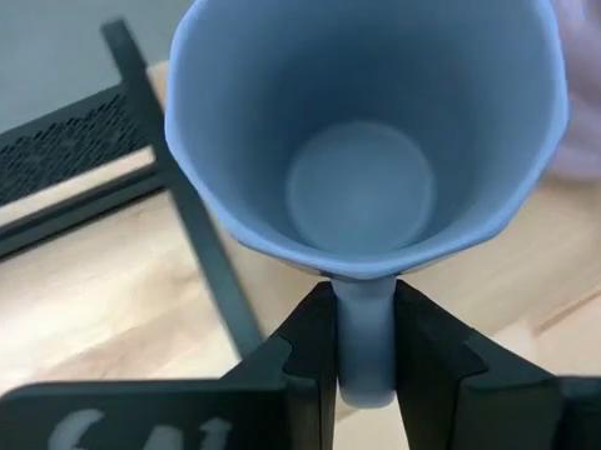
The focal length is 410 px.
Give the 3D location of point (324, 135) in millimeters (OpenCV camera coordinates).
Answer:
(9, -32, 145)

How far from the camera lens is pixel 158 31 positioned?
1404 mm

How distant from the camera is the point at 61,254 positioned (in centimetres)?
33.8

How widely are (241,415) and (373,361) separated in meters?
0.06

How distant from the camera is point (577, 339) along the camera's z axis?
31.9cm

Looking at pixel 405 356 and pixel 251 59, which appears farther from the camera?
pixel 251 59

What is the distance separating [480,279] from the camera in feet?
0.61

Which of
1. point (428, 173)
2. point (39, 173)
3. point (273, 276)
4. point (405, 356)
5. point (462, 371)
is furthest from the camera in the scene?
point (39, 173)

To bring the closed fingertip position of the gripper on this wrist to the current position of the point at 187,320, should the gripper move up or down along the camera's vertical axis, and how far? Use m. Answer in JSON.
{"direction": "down", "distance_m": 0.055}

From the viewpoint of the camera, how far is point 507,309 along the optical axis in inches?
7.12

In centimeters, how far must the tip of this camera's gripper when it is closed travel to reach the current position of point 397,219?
3.8

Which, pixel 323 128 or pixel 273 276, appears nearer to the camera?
pixel 323 128

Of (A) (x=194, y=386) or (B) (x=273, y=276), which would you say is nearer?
(A) (x=194, y=386)

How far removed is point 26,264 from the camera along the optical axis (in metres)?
0.34

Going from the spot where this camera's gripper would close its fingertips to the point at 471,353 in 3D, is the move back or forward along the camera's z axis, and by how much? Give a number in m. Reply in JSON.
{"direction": "back", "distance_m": 0.044}

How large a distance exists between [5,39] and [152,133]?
1623 millimetres

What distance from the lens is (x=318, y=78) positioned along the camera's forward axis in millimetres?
127

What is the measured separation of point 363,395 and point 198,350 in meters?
0.25

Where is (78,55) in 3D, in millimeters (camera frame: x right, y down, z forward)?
(-730, -559, 1373)

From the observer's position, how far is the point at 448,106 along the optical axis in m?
0.12

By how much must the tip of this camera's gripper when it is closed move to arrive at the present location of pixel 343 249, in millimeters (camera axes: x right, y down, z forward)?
(-2, -12, 26)

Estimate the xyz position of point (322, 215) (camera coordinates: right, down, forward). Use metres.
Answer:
(0.008, -0.003, 0.139)

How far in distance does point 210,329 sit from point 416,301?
0.26 meters

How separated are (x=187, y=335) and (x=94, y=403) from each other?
11.81 inches

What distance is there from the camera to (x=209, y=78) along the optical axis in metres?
0.10

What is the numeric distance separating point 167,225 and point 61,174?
1.437ft

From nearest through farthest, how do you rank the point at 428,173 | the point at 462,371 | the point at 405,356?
the point at 462,371 < the point at 405,356 < the point at 428,173
